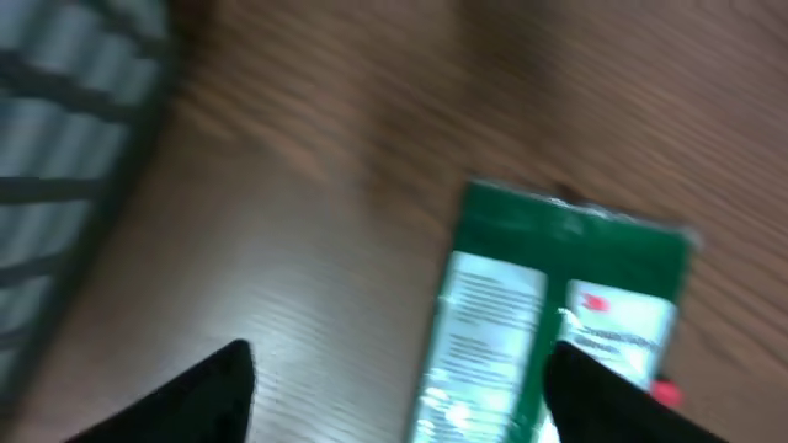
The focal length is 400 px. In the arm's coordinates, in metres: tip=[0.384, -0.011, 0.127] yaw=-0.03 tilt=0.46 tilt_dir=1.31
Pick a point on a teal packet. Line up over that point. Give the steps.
Teal packet: at (568, 270)
Going straight down, the gripper lands at: (368, 278)
Error right in the image ≈ 0.113 m
Error up in the image ≈ 0.006 m
Image right, in the arm's axes = (cos(yaw), sin(yaw)) = (cos(-0.03), sin(-0.03)) = (1.000, -0.030)
Image up, in the arm's axes = (-sin(yaw), cos(yaw)) = (0.030, 1.000)
Move = error right × image right + error up × image up = 0.113 × (1.000, -0.030) + 0.006 × (0.030, 1.000) = (0.113, 0.003) m
Goal = tip + move = (0.384, -0.011) + (0.113, 0.003) = (0.497, -0.008) m
Distance to move = √(0.113² + 0.003²) = 0.113 m
Lined up already (within 0.02 m)? 0.113 ≥ 0.02, so no
